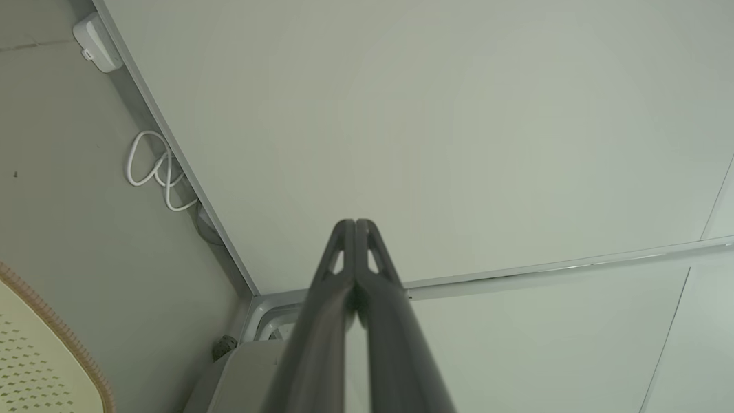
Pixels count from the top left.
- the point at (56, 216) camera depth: 507 millimetres.
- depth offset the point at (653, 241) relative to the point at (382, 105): 160 millimetres.
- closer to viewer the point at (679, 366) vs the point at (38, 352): The point at (38, 352).
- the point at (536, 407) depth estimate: 1189 millimetres.
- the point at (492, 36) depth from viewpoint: 594 millimetres.
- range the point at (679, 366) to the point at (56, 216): 1688 millimetres.
